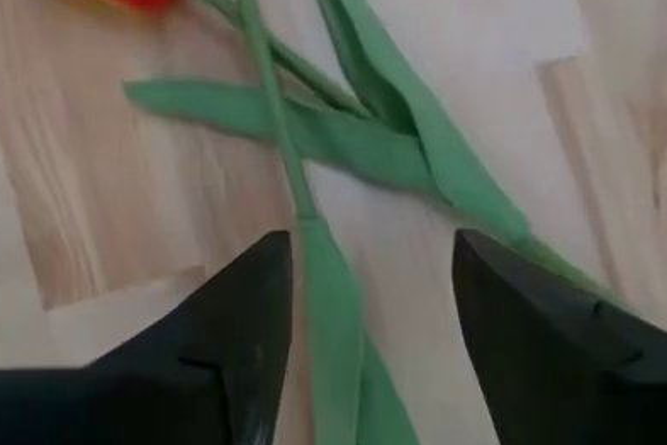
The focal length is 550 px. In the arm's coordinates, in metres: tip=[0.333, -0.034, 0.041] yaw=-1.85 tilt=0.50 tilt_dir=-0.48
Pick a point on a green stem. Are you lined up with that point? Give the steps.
Green stem: pixel (330, 299)
Where the gripper would land: (342, 248)
Offset right in the picture: about -0.003 m
Offset up in the picture: about -0.013 m
Picture right, in the arm's axes = (cos(yaw), sin(yaw)) = (cos(-1.85), sin(-1.85)) = (-0.276, -0.961)
Picture up, in the arm's axes = (-sin(yaw), cos(yaw)) = (0.961, -0.276)
Move = offset right * picture right + offset up * picture up = -0.003 * (-0.276, -0.961) + (-0.013) * (0.961, -0.276) = (-0.012, 0.006) m
Target = tip + move = (0.333, -0.034) + (-0.012, 0.006) = (0.321, -0.028) m
Distance to move = sqrt((-0.012)^2 + 0.006^2) = 0.013 m
Lined up (within 0.02 m)? 0.013 < 0.02, so yes
